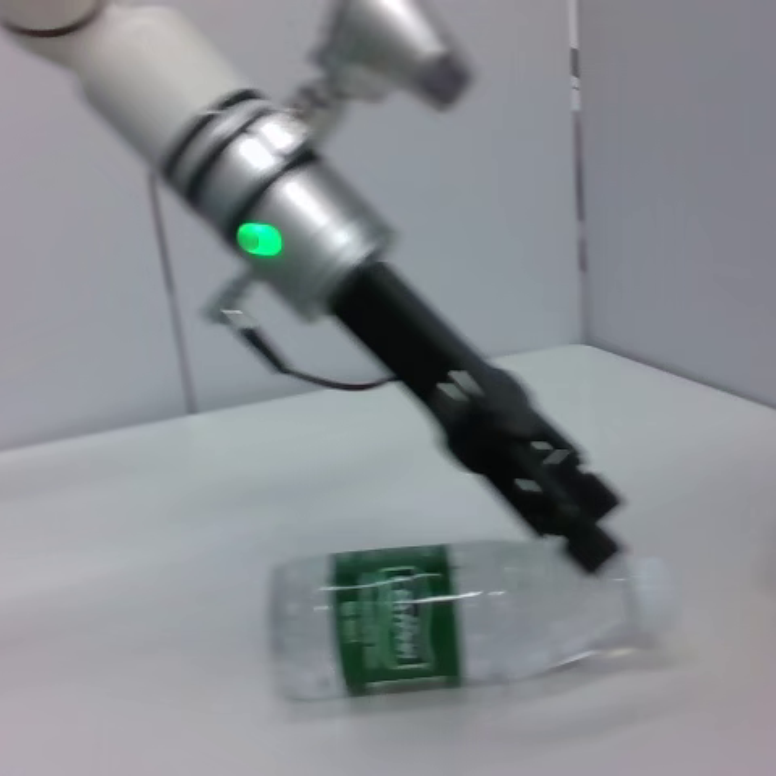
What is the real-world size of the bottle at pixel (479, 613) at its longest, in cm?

I'd say 17.5 centimeters.

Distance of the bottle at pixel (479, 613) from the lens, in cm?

Roughly 40.8 centimeters.

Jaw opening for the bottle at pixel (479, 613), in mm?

59 millimeters or so.

